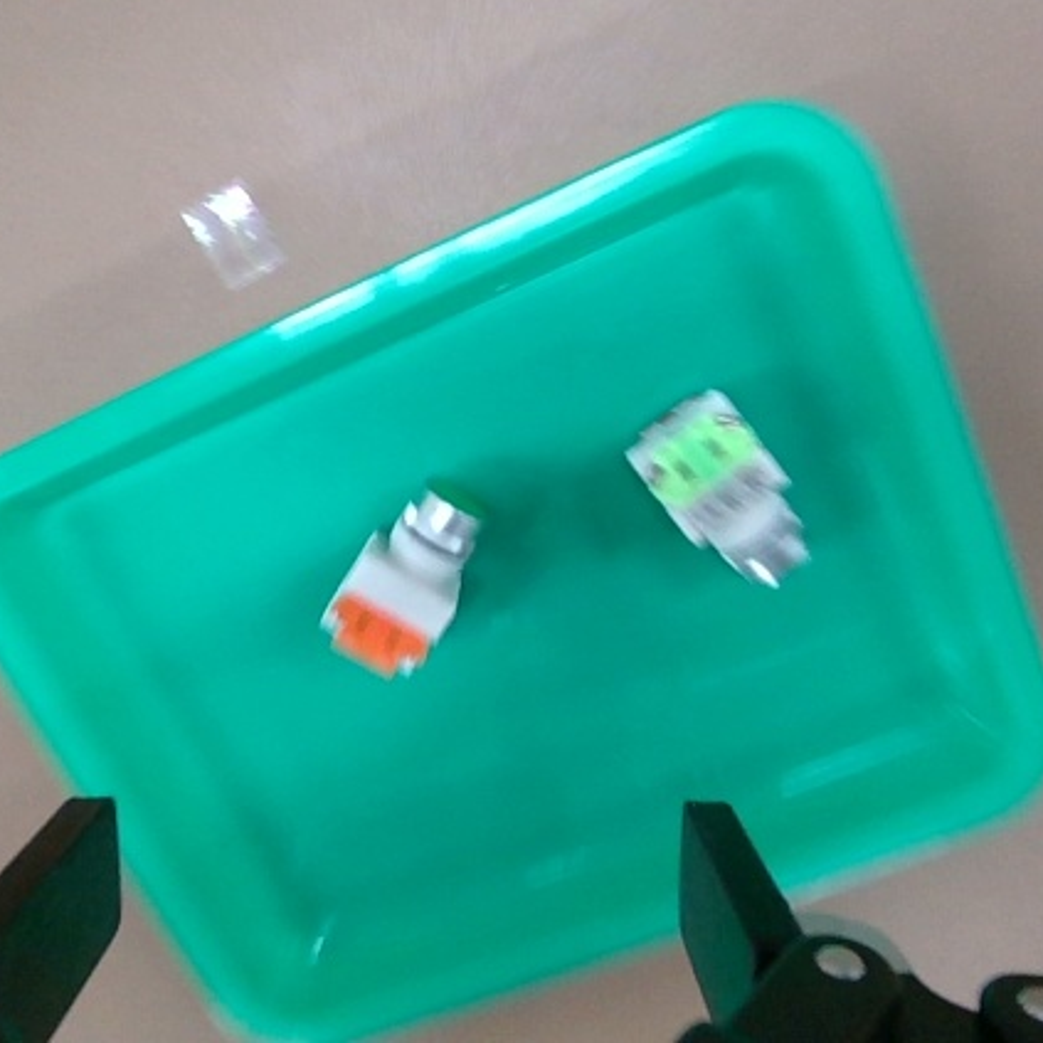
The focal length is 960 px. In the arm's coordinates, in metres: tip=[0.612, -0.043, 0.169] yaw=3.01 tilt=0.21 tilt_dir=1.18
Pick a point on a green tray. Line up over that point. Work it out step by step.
Green tray: at (366, 851)
Going straight down, the gripper lands at: (457, 512)
Offset right in the image ≈ -0.042 m
Offset up in the image ≈ -0.152 m
Image right, in the arm's axes = (cos(yaw), sin(yaw)) = (cos(3.01), sin(3.01)) = (-0.991, 0.131)
Image up, in the arm's axes = (-sin(yaw), cos(yaw)) = (-0.131, -0.991)
Move = offset right * image right + offset up * image up = -0.042 * (-0.991, 0.131) + (-0.152) * (-0.131, -0.991) = (0.062, 0.145) m
Target = tip + move = (0.612, -0.043) + (0.062, 0.145) = (0.674, 0.102) m
Distance to move = sqrt(0.062^2 + 0.145^2) = 0.158 m
Lined up before moving (within 0.02 m)? 0.158 >= 0.02, so no
